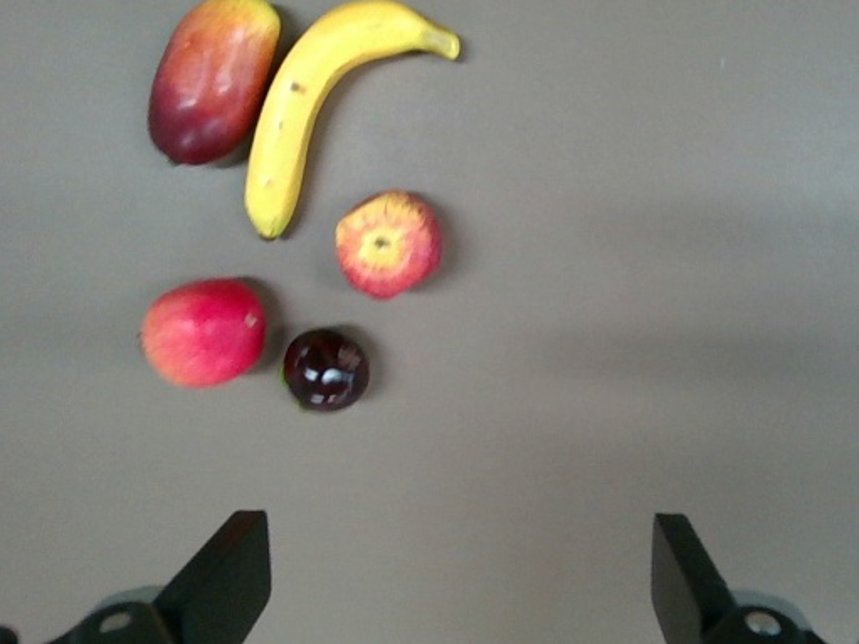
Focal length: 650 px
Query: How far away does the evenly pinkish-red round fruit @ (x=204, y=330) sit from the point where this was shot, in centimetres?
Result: 42.9 centimetres.
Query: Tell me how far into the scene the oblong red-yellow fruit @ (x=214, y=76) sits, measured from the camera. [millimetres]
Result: 412 millimetres.
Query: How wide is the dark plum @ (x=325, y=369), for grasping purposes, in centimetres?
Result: 5.8 centimetres.
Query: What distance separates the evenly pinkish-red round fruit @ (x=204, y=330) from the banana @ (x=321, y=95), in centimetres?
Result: 17.5 centimetres.
